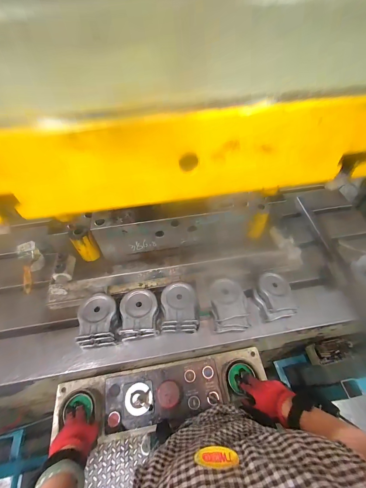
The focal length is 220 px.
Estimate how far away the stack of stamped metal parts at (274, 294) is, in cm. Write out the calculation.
Edge pixels: (266, 272), (280, 319)
Real size ~ 14.6 cm
Apparent size = sqrt((280 - 266)**2 + (319 - 272)**2) = 49 px
Depth = focal length * real size / apparent size = 220 * 14.6 / 49 = 65.6 cm
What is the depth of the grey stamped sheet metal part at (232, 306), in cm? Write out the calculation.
Edge pixels: (225, 278), (233, 331)
Real size ~ 15.5 cm
Apparent size = sqrt((233 - 225)**2 + (331 - 278)**2) = 54 px
Depth = focal length * real size / apparent size = 220 * 15.5 / 54 = 63.1 cm
